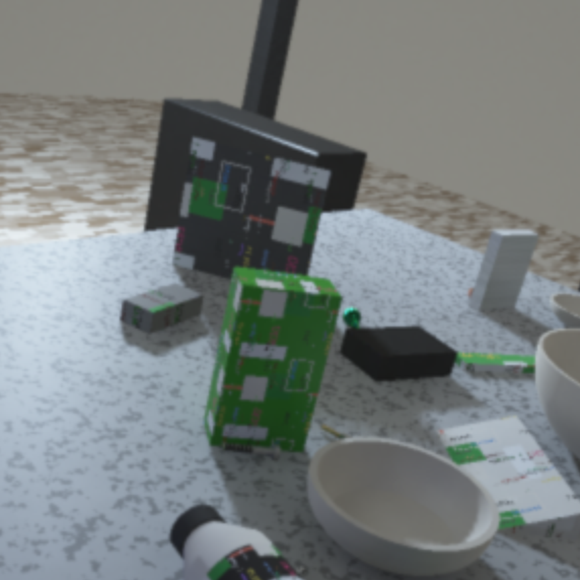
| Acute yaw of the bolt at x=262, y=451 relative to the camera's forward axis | 78 degrees |
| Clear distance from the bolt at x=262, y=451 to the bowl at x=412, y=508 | 4.1 centimetres |
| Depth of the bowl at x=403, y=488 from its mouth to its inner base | 2.9 centimetres |
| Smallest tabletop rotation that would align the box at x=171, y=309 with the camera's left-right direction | 60 degrees |
